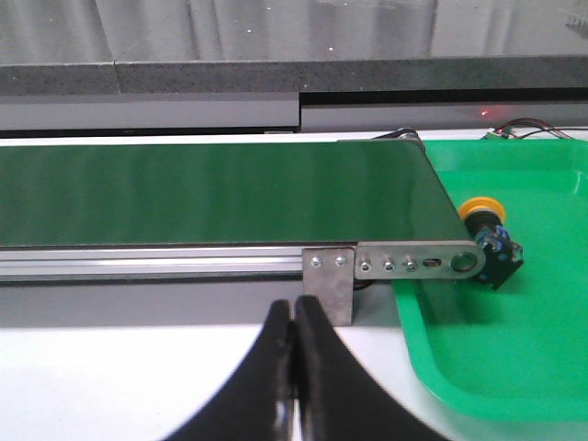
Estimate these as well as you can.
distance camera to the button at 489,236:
33 centimetres
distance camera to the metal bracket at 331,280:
30 centimetres
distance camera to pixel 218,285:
36 centimetres
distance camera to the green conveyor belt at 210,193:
34 centimetres
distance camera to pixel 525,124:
60 centimetres
